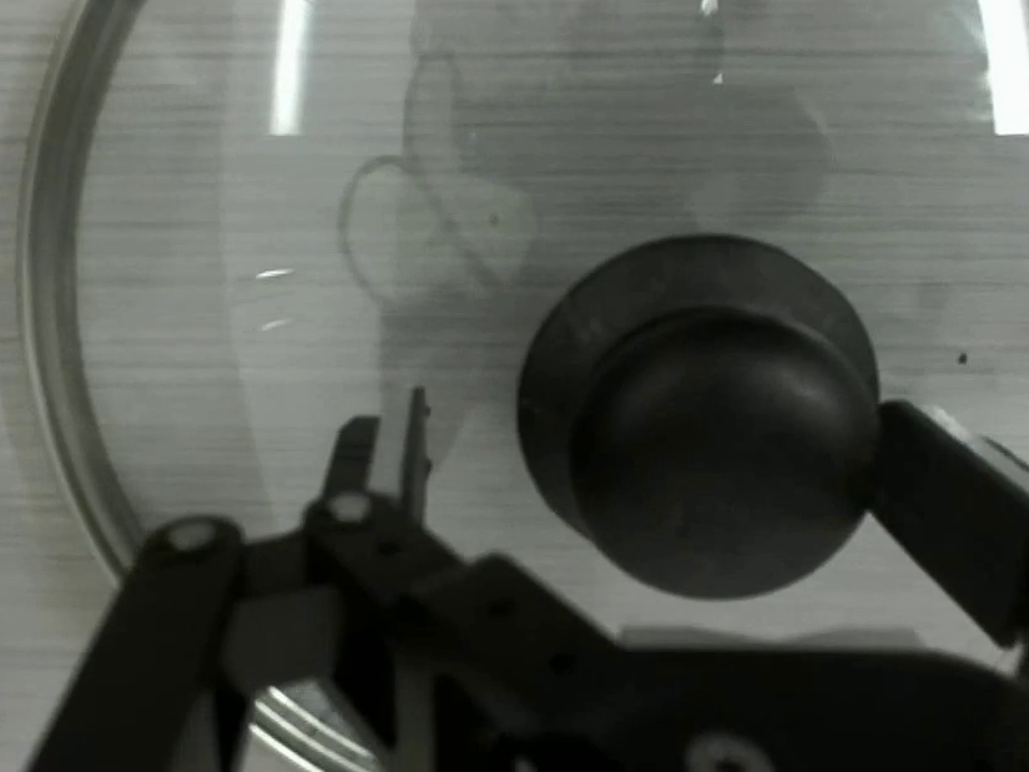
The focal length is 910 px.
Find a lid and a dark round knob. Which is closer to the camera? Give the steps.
Lid: at (428, 84), depth ≈ 18.0 cm
Dark round knob: at (700, 383), depth ≈ 14.4 cm
Compare the depths: 14.4 < 18.0
Answer: dark round knob
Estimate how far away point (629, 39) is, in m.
0.176
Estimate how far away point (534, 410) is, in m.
0.171
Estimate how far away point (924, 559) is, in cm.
14.5
